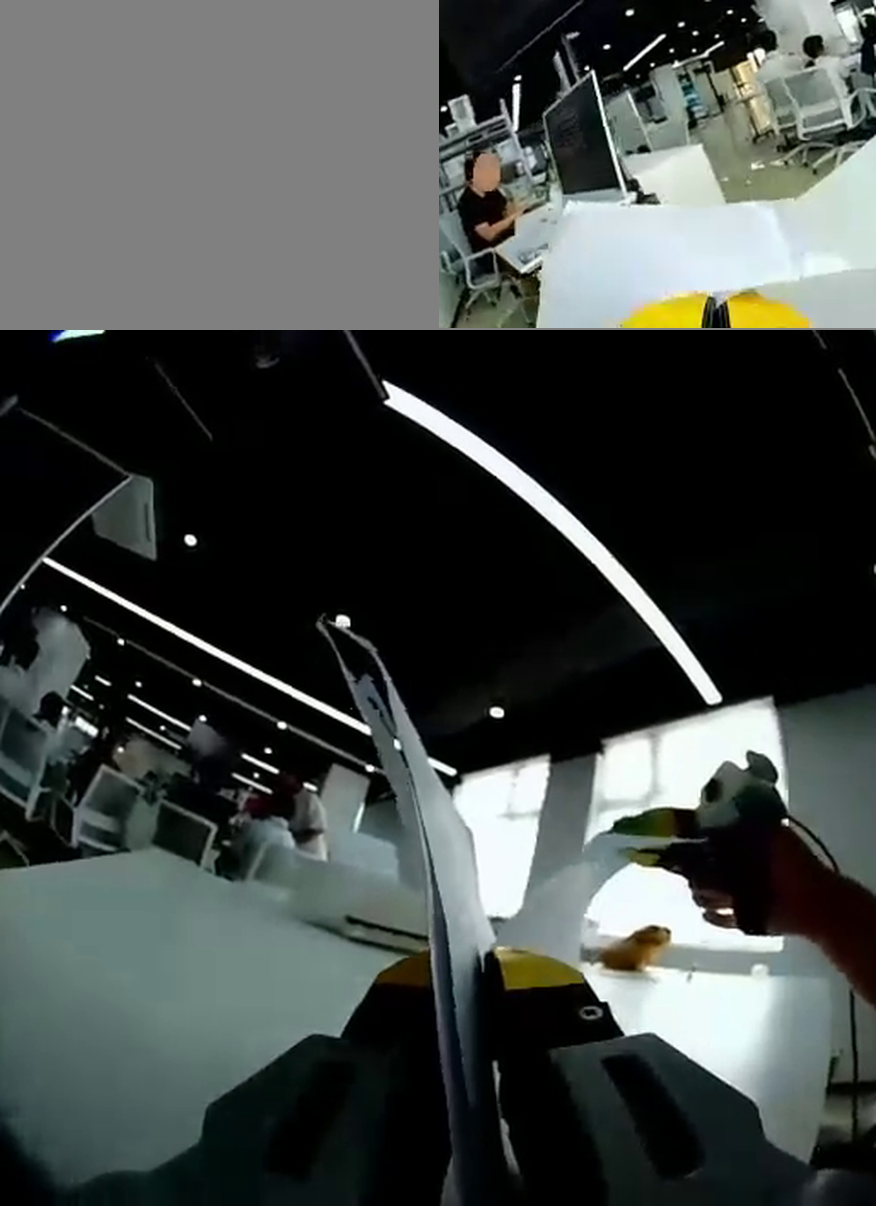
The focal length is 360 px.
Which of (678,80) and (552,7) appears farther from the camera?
(678,80)

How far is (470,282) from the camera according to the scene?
2.270 m

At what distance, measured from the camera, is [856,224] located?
1.559 feet

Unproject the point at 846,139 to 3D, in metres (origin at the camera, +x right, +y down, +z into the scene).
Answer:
(1.721, -0.207, 2.975)

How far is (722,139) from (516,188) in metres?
2.888

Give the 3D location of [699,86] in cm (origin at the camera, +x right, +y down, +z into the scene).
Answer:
(53.7, -101.3, 460.0)

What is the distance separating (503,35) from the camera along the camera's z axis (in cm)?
73.7

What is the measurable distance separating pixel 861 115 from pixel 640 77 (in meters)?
3.186

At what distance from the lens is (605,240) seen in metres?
0.264

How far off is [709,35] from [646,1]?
1.038 metres

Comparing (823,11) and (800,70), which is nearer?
(800,70)

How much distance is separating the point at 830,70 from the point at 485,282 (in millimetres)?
3040

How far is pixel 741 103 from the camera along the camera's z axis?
4666 millimetres

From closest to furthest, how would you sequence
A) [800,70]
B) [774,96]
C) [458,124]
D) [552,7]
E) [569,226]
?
[569,226]
[552,7]
[800,70]
[774,96]
[458,124]

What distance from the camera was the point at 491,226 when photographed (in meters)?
2.299

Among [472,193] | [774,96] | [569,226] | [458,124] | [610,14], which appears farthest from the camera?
[610,14]

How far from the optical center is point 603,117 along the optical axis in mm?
654

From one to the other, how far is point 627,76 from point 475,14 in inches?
171.28

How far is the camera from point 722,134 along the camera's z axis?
15.769 ft

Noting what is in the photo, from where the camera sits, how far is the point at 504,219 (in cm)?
240.2

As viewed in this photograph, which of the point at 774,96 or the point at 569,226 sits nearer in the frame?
the point at 569,226

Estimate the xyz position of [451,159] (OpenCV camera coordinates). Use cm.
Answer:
(-326.9, 0.5, 503.0)

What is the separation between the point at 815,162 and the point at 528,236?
297.4 cm
